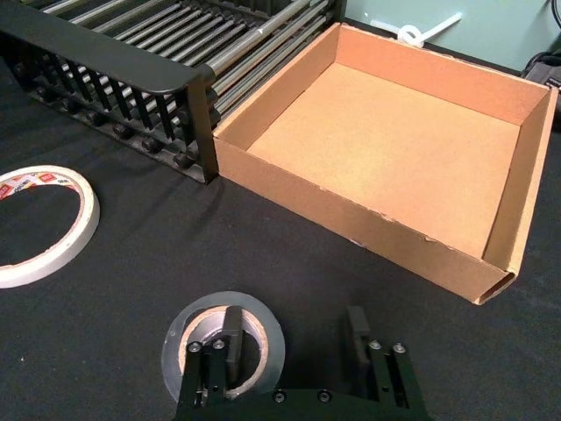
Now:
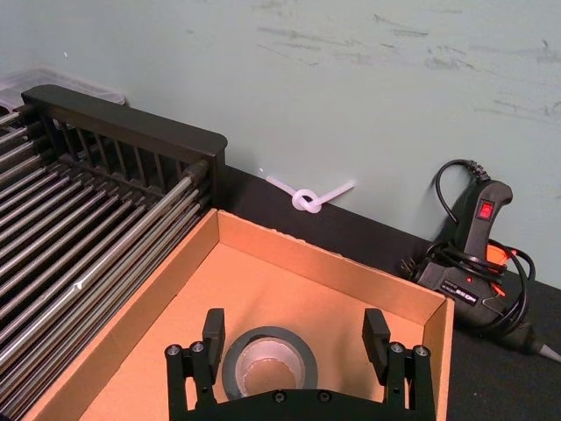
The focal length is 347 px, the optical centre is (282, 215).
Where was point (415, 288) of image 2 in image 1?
[522, 82]
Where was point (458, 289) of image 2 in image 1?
[560, 87]
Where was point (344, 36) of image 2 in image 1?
out of view
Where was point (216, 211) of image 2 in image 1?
[339, 25]
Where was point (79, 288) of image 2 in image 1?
[260, 33]
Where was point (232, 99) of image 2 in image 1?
out of view
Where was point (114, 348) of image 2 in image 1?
[270, 104]
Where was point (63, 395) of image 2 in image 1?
[245, 116]
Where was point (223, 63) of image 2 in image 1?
out of view
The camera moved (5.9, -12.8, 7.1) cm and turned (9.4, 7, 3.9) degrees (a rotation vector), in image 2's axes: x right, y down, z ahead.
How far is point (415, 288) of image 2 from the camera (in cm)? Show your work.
Same point in image 1: (522, 82)
Lens distortion: small
Corrected for the turn = (522, 82) rotated by (-9.4, -7, -3.9) degrees = (448, 138)
Parallax in y = 138 - 288 = -150 px
Pixels from centre = 138 - 215 = -77 px
Depth = (focal length * move down - pixels from centre * move ahead) / parallax = (347 * (-12.8) - (-77) * 7.1) / (-150) = (-4441.6 - (-546.7)) / (-150) = -3894.9 / (-150) = 26.0 cm
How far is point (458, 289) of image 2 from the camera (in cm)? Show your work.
Same point in image 1: (560, 87)
Lens distortion: small
Corrected for the turn = (560, 87) rotated by (-9.4, -7, -3.9) degrees = (480, 141)
Parallax in y = 141 - 289 = -148 px
Pixels from centre = 141 - 215 = -74 px
Depth = (focal length * move down - pixels from centre * move ahead) / parallax = (347 * (-12.8) - (-74) * 7.1) / (-148) = (-4441.6 - (-525.4)) / (-148) = -3916.2 / (-148) = 26.5 cm
